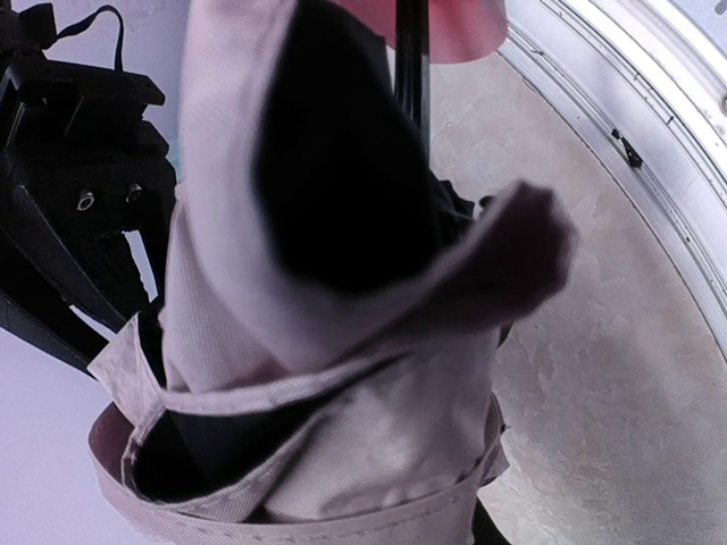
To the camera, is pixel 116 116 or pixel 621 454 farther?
pixel 621 454

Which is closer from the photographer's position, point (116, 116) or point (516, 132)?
point (116, 116)

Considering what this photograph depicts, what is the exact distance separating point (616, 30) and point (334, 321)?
0.200m

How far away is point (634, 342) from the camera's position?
0.192 meters

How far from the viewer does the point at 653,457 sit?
0.194m

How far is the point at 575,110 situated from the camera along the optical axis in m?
0.179

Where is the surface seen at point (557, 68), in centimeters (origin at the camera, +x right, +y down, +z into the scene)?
(10.2, -10.8, 17.7)

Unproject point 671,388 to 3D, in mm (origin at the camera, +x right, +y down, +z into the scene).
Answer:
(178, 67, 178)

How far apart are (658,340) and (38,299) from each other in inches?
11.10

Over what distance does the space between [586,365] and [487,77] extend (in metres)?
0.186

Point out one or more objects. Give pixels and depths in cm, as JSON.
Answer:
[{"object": "shaft", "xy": [409, 68], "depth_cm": 8.1}]

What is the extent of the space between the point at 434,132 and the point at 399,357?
0.229 metres

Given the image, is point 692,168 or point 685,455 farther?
point 685,455

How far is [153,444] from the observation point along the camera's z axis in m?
0.062

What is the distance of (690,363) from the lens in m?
0.166

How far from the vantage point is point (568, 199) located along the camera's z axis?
0.200 m

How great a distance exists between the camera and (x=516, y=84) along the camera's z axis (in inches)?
7.82

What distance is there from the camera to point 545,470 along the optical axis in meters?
0.269
